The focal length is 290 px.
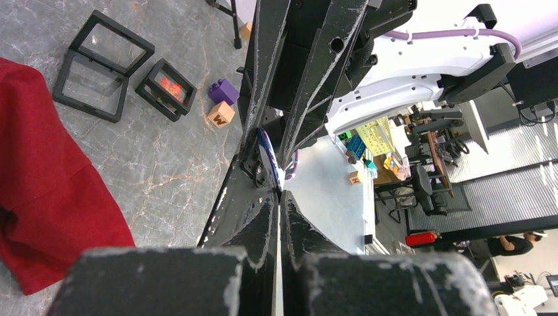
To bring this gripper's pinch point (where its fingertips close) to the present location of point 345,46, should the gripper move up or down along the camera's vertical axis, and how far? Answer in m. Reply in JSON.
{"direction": "up", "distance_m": 0.084}

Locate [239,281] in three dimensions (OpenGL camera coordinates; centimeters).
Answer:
(-0.5, -1.4, -3.3)

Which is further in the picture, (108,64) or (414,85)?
(414,85)

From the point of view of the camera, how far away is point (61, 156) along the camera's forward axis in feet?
0.798

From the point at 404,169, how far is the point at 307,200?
302.6 centimetres

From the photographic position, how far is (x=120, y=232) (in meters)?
0.262

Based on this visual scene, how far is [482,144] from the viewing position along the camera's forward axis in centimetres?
100.1

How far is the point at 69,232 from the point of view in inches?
8.99

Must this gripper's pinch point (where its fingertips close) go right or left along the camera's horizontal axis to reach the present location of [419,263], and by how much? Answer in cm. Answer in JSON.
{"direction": "right", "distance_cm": 1.8}

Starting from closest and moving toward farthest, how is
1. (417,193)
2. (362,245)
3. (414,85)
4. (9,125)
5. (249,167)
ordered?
1. (9,125)
2. (414,85)
3. (249,167)
4. (362,245)
5. (417,193)

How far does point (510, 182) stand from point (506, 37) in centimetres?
462.9

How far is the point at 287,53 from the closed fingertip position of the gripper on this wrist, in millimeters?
101

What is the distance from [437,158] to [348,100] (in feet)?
10.710

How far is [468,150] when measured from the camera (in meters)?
4.225

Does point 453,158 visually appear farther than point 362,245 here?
Yes

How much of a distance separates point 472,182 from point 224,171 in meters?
4.681

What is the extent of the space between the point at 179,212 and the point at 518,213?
15.558ft

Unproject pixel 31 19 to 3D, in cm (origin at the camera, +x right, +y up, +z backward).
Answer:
(-28.0, 15.5, -31.4)

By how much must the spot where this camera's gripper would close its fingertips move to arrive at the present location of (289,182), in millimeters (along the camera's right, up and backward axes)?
(14, -32, -474)

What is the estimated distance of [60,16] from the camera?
0.339m

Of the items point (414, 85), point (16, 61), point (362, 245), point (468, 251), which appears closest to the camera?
point (16, 61)

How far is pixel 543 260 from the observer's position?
3.342 meters

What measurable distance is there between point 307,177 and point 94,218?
499mm

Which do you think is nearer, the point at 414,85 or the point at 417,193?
the point at 414,85

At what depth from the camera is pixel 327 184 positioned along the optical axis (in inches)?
30.13

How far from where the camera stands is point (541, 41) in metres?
0.615

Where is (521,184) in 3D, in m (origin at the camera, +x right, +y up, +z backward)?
(3.284, -0.356, -3.885)
